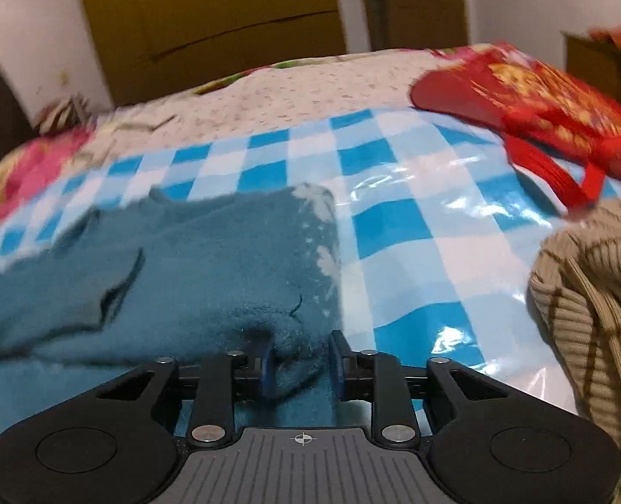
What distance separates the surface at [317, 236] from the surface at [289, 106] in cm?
45.4
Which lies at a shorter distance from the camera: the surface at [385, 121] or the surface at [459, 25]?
surface at [385, 121]
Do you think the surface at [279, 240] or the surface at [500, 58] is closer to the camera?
surface at [279, 240]
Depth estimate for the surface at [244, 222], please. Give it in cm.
23.3
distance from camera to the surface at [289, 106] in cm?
57.2
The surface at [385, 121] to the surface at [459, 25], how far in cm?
267.7
